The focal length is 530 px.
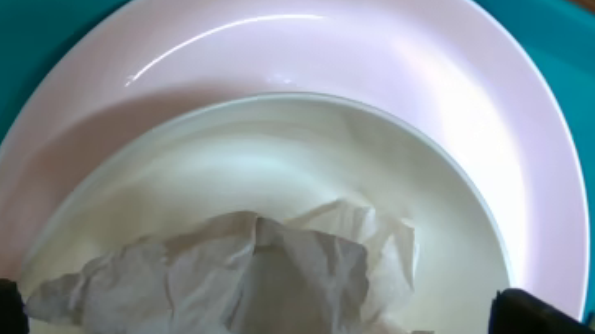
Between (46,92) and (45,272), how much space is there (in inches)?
1.74

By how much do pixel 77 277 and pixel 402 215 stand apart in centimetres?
9.4

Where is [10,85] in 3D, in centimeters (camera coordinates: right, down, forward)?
(-7.8, -2.2, 13.7)

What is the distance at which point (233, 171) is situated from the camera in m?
0.150

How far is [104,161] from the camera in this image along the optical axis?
0.133m

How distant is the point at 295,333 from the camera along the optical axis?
0.443 ft

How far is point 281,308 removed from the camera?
5.30 inches

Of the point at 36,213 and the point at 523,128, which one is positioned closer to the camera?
the point at 36,213

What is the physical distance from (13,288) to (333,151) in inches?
3.53

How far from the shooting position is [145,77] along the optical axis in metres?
0.136

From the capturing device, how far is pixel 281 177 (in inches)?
6.11

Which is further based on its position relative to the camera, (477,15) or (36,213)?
(477,15)

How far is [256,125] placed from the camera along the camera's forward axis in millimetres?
143

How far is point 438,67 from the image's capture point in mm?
162

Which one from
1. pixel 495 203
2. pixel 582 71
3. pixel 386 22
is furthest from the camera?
pixel 582 71

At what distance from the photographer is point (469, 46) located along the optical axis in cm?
16.1

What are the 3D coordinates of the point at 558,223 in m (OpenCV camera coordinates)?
(0.085, 0.018, 0.183)

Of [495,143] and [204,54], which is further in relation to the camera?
[495,143]

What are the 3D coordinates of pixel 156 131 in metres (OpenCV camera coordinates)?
(-0.036, -0.009, 0.132)

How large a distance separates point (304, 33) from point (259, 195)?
0.157 feet

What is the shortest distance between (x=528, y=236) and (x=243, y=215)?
99 millimetres

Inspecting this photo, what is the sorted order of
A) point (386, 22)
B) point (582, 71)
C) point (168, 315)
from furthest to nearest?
1. point (582, 71)
2. point (386, 22)
3. point (168, 315)

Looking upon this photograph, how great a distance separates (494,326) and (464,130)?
0.269 ft
